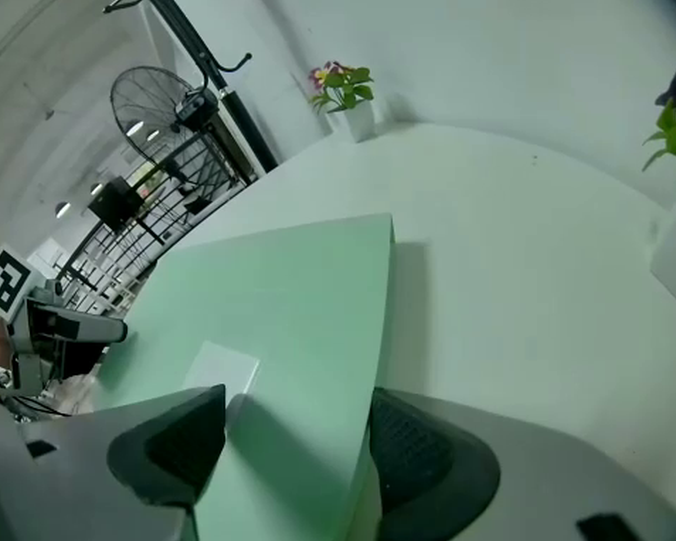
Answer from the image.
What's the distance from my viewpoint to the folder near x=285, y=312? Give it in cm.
Approx. 11.1 cm
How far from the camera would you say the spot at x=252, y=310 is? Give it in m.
Approx. 0.115 m
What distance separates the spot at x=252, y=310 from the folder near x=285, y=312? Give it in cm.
Approx. 2.1 cm
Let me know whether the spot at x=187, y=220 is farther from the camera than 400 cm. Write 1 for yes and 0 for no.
0
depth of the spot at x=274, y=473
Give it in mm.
Approx. 67 mm
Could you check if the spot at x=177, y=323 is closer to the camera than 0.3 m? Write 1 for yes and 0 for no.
1
